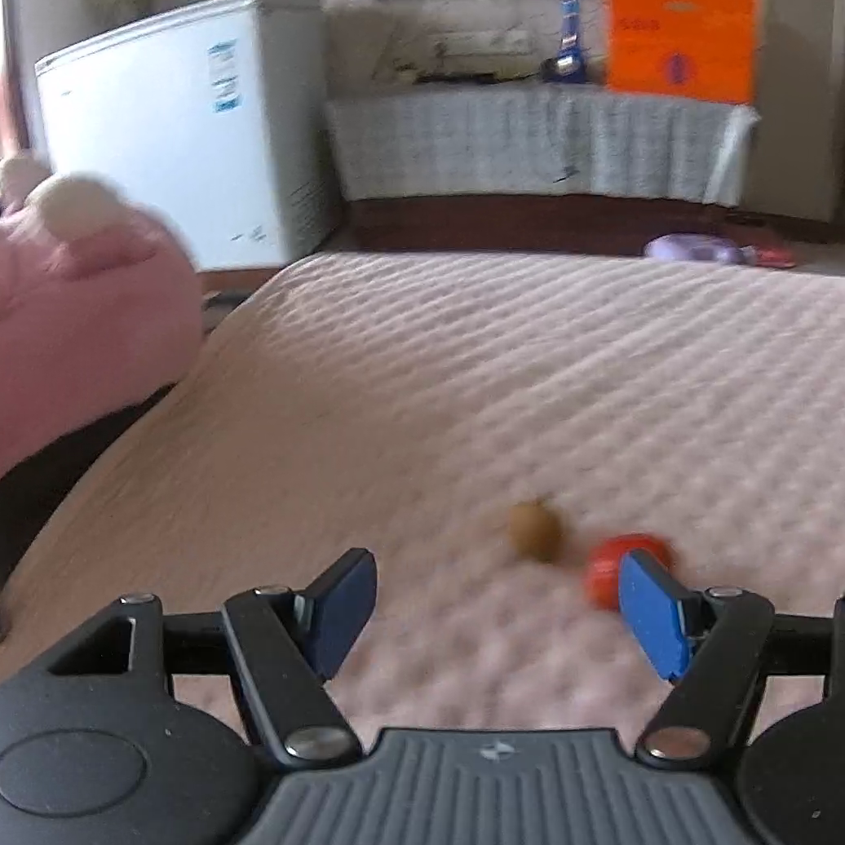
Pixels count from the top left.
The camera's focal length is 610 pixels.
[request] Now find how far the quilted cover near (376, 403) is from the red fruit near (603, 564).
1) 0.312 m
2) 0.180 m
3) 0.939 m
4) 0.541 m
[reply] 2
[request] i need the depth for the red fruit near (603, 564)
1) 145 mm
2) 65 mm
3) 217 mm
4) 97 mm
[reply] 3
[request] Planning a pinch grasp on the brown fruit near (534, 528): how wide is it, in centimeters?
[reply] 2.3 cm.
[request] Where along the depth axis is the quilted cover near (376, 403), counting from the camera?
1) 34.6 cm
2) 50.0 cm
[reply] 1
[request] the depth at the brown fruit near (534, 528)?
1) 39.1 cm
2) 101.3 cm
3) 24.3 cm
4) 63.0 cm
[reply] 3
